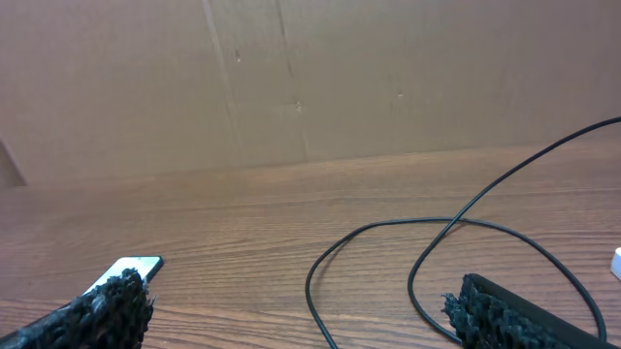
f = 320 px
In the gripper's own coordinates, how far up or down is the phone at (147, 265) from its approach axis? Down: 8.5 in.
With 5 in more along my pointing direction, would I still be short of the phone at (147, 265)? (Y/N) Y.
